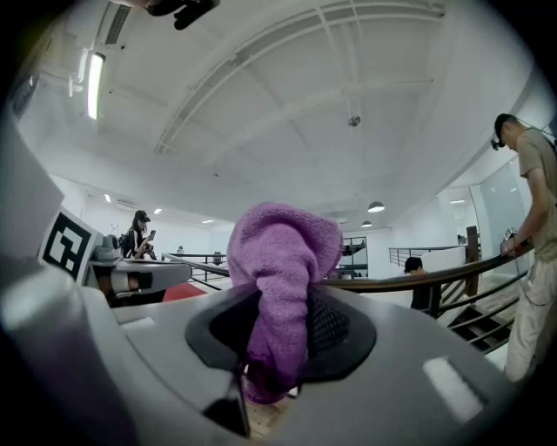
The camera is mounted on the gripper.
Question: Please compare the spot at pixel <204, 116> and the spot at pixel <389, 232> and say which is nearer to the camera.
Answer: spot at pixel <204, 116>

Question: Give me the depth of the spot at pixel <238, 118>. Give it in meters. Digits only.
Answer: 2.06

Question: For this photo, is the spot at pixel <319, 131> or the spot at pixel <219, 182> closer to the camera?
Answer: spot at pixel <319, 131>

Question: Can you tell how far the spot at pixel <229, 193> is from the camera in meters? Digits only.
Answer: 4.27

